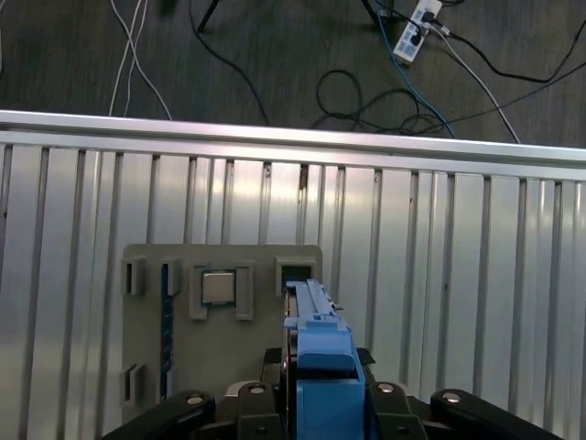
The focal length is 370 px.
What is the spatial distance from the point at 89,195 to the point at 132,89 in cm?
101.7

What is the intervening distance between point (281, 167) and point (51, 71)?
4.184ft

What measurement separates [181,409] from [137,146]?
34.5cm

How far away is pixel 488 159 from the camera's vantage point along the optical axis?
39.5 cm

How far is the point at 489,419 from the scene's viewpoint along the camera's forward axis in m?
0.099

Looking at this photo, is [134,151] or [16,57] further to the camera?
[16,57]

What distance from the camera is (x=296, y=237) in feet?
1.280

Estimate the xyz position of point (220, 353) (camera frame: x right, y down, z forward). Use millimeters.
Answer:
(-73, 133, 374)

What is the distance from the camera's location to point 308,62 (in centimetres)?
125.0

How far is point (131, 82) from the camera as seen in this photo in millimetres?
1247

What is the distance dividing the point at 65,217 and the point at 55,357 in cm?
14.8

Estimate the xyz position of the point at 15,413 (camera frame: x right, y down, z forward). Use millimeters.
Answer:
(-291, 200, 380)

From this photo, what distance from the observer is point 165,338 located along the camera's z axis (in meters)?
0.359

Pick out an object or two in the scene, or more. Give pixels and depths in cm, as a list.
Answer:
- power strip [416,23]: 121.5 cm
- small grey chip [217,286]: 36.8 cm
- holder [220,347]: 37.4 cm

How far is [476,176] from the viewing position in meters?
0.392

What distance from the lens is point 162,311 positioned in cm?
35.2

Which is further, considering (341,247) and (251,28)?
(251,28)
